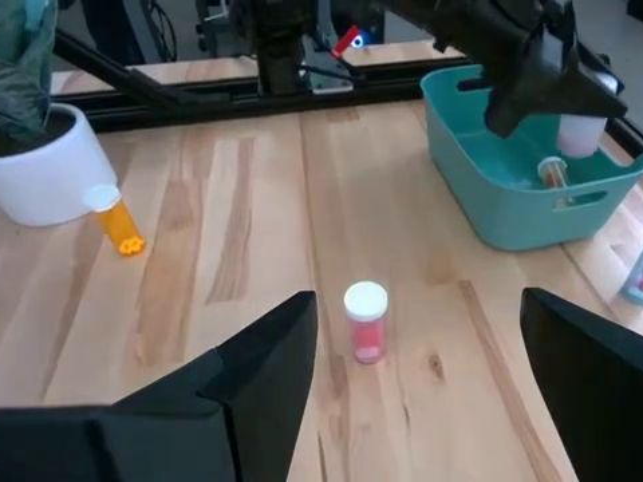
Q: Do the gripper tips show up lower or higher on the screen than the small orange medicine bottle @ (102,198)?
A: In the image, the gripper tips appear lower than the small orange medicine bottle @ (102,198).
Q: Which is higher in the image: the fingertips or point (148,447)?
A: The fingertips are higher in the image.
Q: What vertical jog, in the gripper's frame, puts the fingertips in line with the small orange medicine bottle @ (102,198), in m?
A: The gripper should go 0.033 m down.
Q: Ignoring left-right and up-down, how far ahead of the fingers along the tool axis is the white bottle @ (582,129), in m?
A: 0.255 m or so.
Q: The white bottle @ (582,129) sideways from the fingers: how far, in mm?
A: My estimate is 143 mm to the right.
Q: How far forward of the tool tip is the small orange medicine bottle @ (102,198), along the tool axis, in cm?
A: 22.4 cm in the pointing direction.
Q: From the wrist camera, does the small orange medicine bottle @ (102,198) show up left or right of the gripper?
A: The small orange medicine bottle @ (102,198)? left.
